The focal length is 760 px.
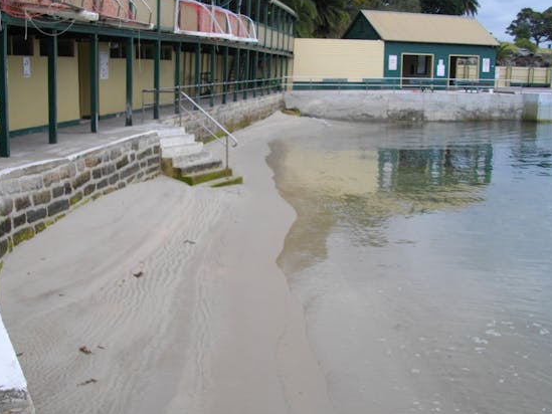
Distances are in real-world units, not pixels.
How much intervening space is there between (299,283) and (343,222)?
4.68 metres

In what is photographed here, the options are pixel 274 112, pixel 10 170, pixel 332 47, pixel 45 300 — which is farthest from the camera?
pixel 332 47

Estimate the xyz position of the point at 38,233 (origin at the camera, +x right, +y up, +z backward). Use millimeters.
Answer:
(-3382, -380, -10747)

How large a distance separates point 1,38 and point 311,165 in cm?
1322

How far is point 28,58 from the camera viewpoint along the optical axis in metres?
16.4

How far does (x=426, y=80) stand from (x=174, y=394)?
42.5 metres

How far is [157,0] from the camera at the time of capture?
1929 centimetres

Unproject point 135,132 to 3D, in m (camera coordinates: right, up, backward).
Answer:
(-3.04, 1.62, -16.34)

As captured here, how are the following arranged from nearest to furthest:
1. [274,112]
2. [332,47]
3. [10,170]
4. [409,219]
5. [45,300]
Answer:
[45,300], [10,170], [409,219], [274,112], [332,47]

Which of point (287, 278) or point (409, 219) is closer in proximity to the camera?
point (287, 278)

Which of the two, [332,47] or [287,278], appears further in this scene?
[332,47]

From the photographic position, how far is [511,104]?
46.7 meters

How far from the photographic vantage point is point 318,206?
1713 cm

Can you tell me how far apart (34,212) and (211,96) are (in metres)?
14.4

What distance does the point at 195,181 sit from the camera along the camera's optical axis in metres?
16.3

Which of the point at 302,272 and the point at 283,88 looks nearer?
the point at 302,272

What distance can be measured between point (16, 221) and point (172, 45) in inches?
650

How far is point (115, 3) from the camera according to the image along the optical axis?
16.4m

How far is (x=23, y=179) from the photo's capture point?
1034cm

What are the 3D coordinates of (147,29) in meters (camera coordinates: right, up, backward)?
(-3.19, 4.39, -18.79)

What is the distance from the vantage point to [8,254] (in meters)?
9.66

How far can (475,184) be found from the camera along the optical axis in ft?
71.8

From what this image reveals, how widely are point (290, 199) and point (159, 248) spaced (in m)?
6.55
